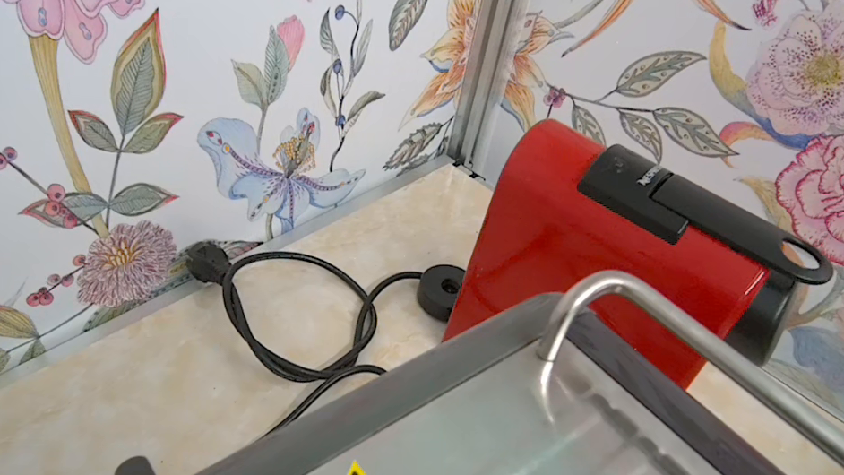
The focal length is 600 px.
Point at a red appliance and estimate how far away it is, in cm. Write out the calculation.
Pixel: (589, 211)
Edges: (484, 223), (782, 330)
Apparent size = sqrt((782 - 484)^2 + (330 - 223)^2) = 317 px
Actual size: about 20.3 cm
Distance from the camera = focal length * actual size / apparent size = 600 * 20.3 / 317 = 38.4 cm
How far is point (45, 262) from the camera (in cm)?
46.3
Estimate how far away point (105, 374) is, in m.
0.48
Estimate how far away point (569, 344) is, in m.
0.17
